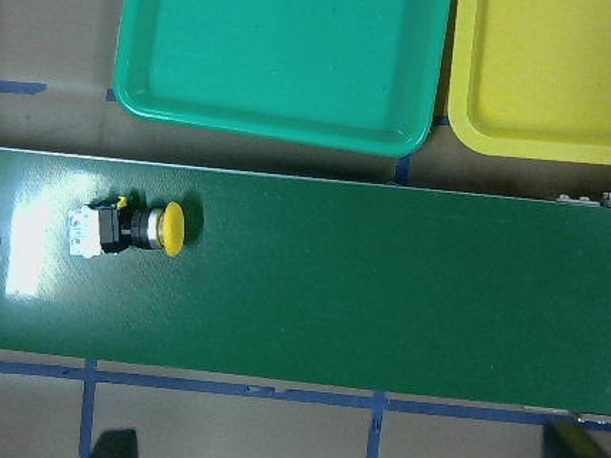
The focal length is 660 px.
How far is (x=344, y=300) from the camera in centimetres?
48.4

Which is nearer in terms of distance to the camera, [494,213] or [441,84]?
[494,213]

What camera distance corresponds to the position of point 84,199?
481 millimetres

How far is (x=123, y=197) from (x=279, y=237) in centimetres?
11.7

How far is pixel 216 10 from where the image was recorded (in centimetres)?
53.4

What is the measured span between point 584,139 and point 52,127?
0.436 metres

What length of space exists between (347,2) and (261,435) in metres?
0.367

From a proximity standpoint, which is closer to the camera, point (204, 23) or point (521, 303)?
point (521, 303)

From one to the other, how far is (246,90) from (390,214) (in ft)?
0.533

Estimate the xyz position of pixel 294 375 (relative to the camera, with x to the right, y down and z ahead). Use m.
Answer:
(-0.008, 0.107, 0.490)

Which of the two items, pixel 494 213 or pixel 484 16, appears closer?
pixel 494 213

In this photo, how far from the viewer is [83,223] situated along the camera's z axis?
1.573 feet

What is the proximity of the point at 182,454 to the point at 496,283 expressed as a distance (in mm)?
298

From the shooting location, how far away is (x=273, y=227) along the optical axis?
1.577 feet

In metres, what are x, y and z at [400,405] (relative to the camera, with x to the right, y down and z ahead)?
(0.079, 0.147, 0.561)

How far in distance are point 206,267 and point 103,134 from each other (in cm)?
15.7

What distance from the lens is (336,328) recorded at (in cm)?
48.6

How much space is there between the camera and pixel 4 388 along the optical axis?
1.858ft

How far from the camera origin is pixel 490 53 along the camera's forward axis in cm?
53.4

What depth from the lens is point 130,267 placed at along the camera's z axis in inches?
19.07

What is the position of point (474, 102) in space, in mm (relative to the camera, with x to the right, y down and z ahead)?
(136, -102, 534)
